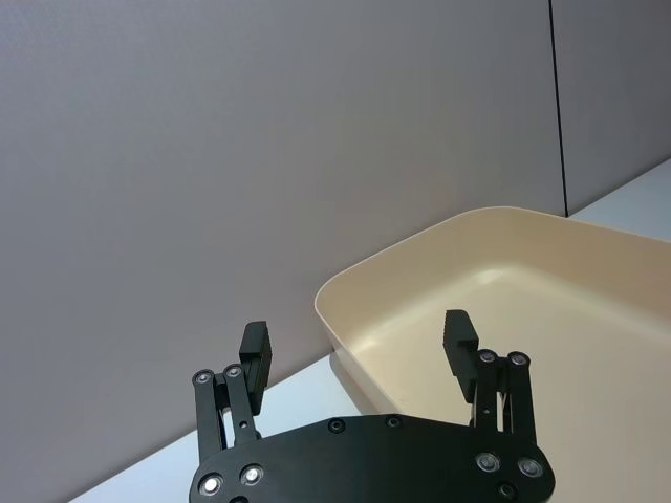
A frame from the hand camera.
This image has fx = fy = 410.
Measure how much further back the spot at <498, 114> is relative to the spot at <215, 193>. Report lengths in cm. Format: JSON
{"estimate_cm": 12.5}

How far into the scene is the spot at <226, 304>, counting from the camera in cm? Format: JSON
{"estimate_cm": 36.9}

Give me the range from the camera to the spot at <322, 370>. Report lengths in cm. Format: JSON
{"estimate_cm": 40.3}

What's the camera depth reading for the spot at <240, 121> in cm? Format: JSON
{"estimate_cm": 32.3}

